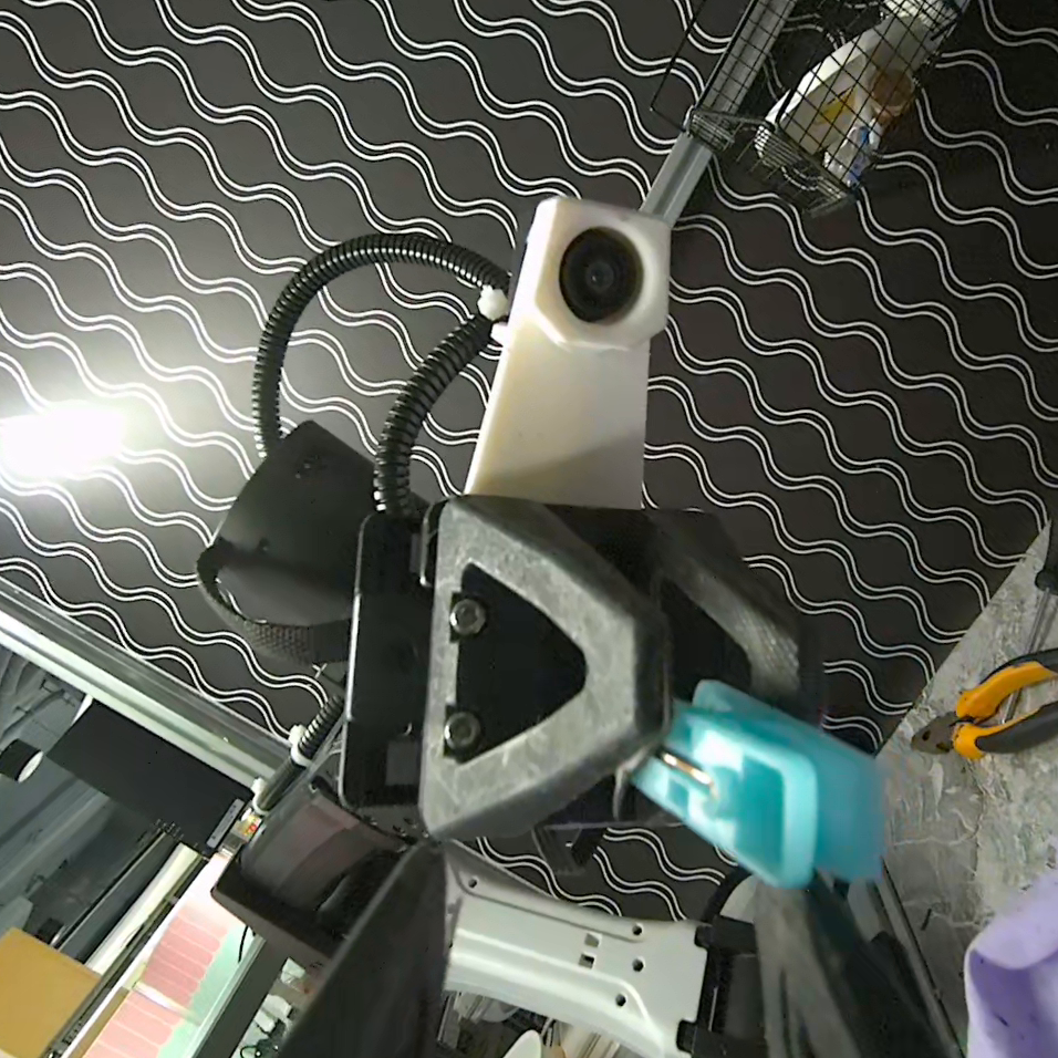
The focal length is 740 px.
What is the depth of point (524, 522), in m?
0.143
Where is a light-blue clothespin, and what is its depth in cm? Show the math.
Pixel: (763, 784)
Edges: (675, 718), (881, 864)
Size in pixels = √((881 − 675)² + (864 − 718)²) = 252 px
Real size ≈ 2.9 cm
Depth = focal length × real size ÷ size in pixels = 740 × 2.9 ÷ 252 = 8.5 cm
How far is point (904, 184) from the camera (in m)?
0.620
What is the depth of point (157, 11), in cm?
58.7
